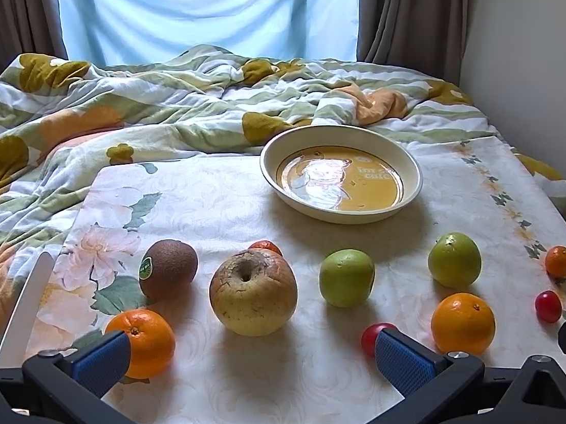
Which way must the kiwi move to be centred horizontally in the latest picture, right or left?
right
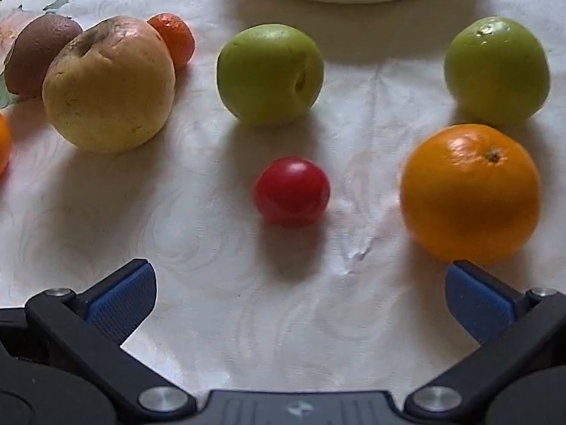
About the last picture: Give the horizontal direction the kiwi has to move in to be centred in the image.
right
